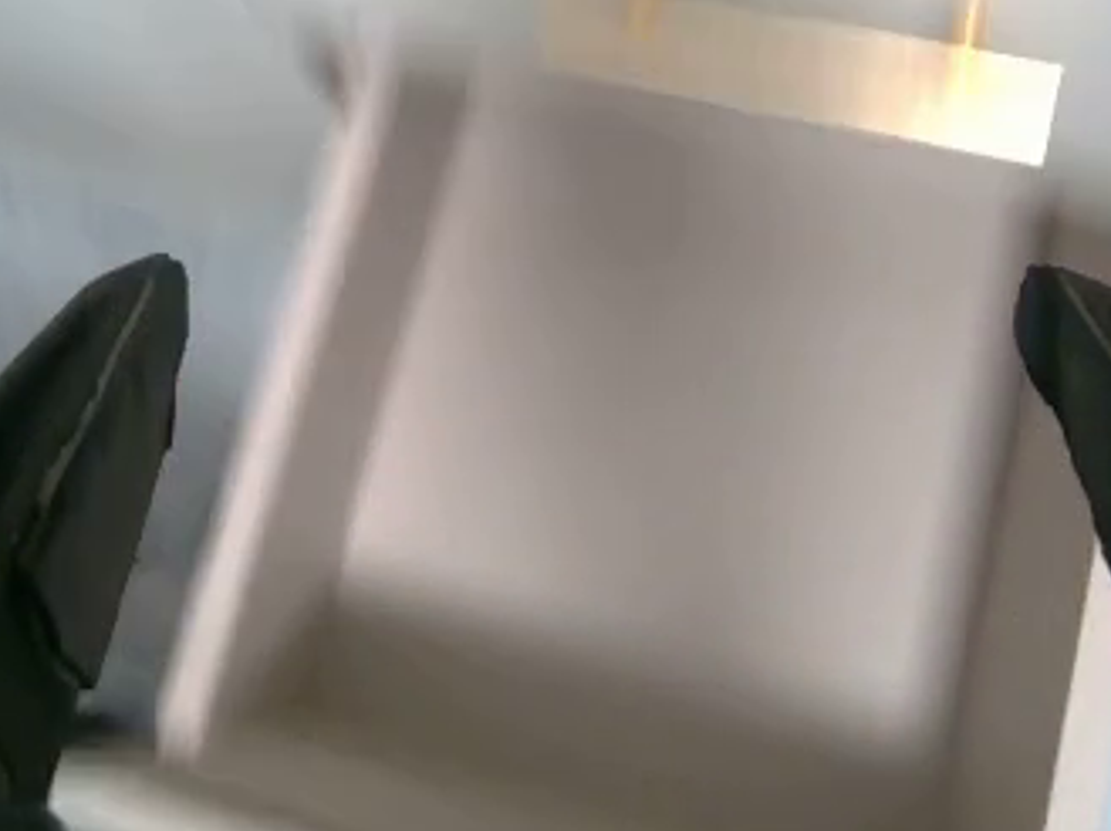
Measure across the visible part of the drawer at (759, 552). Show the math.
True size ≈ 32.4 cm
Endpoints: (237, 458), (1094, 613)
Size in pixels = √((1094 - 237)² + (613 - 458)²) = 871 px
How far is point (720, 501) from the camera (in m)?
0.53
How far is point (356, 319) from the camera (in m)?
0.47
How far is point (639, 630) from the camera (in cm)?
53.4
